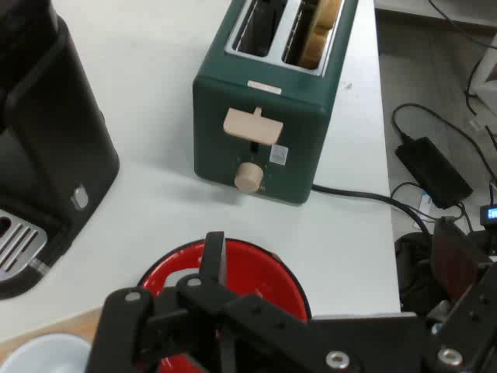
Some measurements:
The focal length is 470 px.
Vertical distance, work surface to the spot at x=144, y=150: 0.0 cm
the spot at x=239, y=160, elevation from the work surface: 6.3 cm
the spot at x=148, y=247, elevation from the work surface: 0.0 cm
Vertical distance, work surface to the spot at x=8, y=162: 11.2 cm
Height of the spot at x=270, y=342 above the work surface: 34.7 cm
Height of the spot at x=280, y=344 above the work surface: 34.9 cm
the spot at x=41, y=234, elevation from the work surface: 2.2 cm
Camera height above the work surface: 45.0 cm
